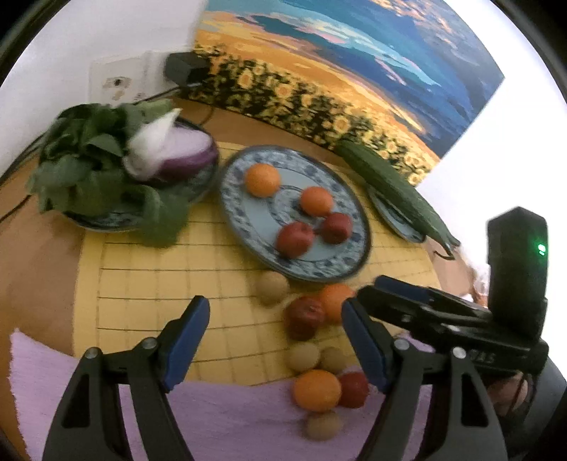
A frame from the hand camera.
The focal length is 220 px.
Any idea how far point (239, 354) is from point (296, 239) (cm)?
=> 9.6 cm.
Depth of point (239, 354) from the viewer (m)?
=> 0.136 m.
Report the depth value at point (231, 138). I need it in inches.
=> 10.5 in.
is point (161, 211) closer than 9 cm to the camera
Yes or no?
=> No.
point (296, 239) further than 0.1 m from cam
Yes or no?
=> Yes.
